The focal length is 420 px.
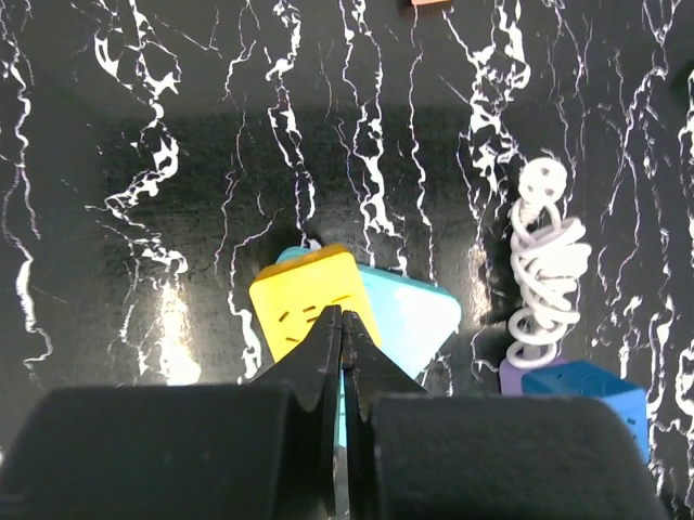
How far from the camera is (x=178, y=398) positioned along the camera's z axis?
1.31 inches

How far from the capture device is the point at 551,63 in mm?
355

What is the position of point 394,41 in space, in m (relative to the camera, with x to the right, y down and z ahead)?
(0.035, -0.171, 0.323)

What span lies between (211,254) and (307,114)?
125 mm

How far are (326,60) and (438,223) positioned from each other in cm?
15.2

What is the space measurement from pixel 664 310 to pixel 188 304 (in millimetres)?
434

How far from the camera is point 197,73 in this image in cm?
29.3

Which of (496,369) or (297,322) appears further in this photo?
(496,369)

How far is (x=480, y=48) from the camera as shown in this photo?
340 mm

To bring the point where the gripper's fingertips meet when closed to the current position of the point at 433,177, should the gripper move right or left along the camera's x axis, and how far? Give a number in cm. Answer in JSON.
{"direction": "right", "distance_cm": 7.0}

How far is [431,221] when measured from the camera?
342 mm

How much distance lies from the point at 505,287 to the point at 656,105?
0.729 feet

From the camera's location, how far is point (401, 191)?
1.097 feet

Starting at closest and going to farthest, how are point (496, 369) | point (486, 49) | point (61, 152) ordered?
point (61, 152), point (486, 49), point (496, 369)

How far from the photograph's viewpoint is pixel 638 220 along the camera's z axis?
389 millimetres

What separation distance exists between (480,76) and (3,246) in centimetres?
36.9

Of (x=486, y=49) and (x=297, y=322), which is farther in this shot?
(x=486, y=49)

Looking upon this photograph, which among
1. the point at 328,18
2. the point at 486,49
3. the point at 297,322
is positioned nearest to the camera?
the point at 297,322

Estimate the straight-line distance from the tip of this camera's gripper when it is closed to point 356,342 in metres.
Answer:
0.043

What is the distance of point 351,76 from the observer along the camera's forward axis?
1.042 ft

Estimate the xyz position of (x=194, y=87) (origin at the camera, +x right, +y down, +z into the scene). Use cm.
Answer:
(-10.8, -12.4, 29.3)

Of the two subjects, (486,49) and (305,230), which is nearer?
(305,230)

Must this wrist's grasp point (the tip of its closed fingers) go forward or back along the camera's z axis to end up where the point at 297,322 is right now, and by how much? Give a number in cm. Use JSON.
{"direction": "forward", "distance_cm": 7.9}

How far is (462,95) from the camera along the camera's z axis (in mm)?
339

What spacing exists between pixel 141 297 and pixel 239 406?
0.298 metres

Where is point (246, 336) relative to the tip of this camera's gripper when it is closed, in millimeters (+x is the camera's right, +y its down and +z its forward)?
(-74, 35, 167)

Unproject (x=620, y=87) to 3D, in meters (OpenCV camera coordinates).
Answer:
(0.243, -0.158, 0.373)
